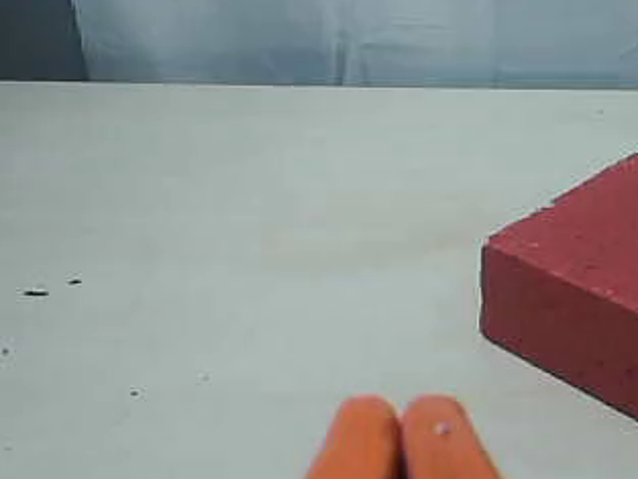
Relative to the camera, is the surface at x=1, y=349 farther off than the surface at x=308, y=104? Nope
Give the depth of the surface at x=82, y=339 relative to the camera. (Unit: cm) 46.5
Tell me how far into the scene the surface at x=561, y=263 sits, measured from the camera. (Unit: cm) 40.7
Distance of the surface at x=312, y=186 from the lens in cm? 57.8
The surface at x=84, y=357 is less than 91cm from camera, true? Yep
